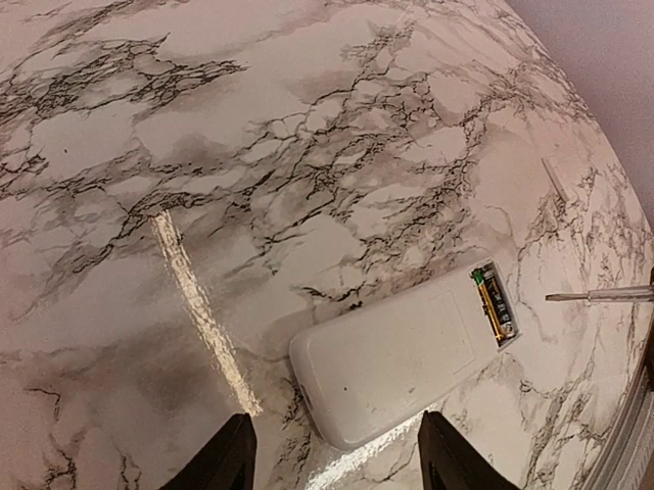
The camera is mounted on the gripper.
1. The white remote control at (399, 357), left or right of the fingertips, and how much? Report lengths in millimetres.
26 mm right, more or less.
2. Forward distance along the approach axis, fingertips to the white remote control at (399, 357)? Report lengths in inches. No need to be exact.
Looks like 2 in.
